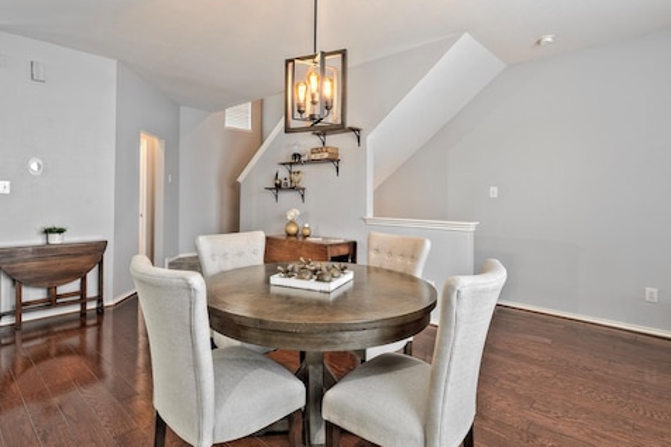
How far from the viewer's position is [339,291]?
1.84 m

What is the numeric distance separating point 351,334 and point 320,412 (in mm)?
579

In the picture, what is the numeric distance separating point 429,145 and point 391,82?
3.76ft

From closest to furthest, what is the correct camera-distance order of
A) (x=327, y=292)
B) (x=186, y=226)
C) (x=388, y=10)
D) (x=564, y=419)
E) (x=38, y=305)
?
(x=327, y=292) < (x=564, y=419) < (x=388, y=10) < (x=38, y=305) < (x=186, y=226)

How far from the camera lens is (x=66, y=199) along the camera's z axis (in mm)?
3525

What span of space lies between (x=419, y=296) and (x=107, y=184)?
11.1 feet

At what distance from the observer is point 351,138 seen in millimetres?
4107

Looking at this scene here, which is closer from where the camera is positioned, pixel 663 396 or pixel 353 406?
pixel 353 406

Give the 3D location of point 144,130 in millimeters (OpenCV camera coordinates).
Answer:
(-2341, -1146, 4583)

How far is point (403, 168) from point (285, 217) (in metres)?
1.60

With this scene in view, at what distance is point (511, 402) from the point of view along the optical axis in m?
2.31

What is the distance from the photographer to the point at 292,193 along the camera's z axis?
477 cm

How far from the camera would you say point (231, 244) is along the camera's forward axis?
8.46 ft

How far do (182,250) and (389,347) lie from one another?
4673 mm

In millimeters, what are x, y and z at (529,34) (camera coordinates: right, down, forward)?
(1632, -1608, 3278)

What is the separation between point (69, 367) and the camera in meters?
2.58

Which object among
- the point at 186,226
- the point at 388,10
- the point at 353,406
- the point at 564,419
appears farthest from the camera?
the point at 186,226

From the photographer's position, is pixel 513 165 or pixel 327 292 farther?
pixel 513 165

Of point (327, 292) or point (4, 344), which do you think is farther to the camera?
point (4, 344)

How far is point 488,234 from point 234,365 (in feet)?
11.2

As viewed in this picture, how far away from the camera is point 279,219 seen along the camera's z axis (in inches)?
194

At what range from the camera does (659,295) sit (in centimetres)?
343

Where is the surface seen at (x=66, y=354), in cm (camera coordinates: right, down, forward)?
(-192, 92, 277)
